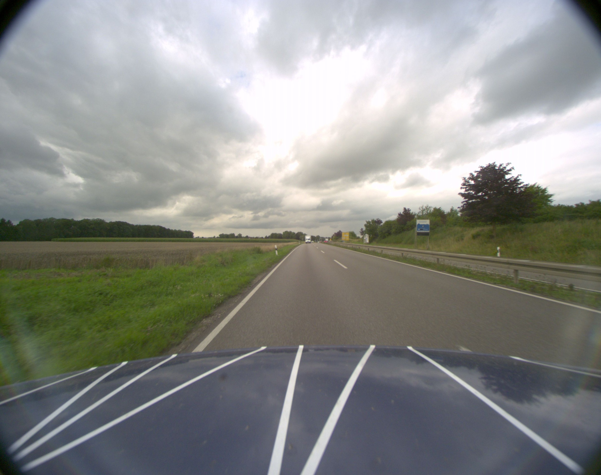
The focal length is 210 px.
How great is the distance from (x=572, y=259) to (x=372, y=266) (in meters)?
16.6

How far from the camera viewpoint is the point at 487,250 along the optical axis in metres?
23.7

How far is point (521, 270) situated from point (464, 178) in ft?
85.8

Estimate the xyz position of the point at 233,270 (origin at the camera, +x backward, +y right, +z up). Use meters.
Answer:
(-11.99, -3.85, -1.75)

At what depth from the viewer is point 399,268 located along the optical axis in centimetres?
1113

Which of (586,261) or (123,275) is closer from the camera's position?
(123,275)

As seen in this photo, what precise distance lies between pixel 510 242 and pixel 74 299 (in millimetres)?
33350

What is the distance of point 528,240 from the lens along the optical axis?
21036mm

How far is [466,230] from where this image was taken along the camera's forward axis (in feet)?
117

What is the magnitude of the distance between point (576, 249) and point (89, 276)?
31162 mm

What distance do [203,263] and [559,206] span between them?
40.8 metres

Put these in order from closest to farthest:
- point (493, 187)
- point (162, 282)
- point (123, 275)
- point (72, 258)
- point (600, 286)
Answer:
point (600, 286)
point (162, 282)
point (123, 275)
point (72, 258)
point (493, 187)

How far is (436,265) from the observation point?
11423 millimetres

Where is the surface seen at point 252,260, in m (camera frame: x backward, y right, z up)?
(-16.95, -3.92, -1.64)

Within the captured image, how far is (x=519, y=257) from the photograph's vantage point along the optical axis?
19.1 meters

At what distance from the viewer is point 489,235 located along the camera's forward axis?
26.2m

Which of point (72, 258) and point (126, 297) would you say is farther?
point (72, 258)

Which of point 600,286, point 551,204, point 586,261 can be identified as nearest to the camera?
point 600,286

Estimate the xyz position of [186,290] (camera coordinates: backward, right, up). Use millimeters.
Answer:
(-7509, -4107, -1814)

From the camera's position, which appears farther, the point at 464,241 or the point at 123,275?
the point at 464,241

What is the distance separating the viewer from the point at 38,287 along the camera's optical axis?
267 inches

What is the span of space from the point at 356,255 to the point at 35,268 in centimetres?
2023

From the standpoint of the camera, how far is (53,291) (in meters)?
6.27
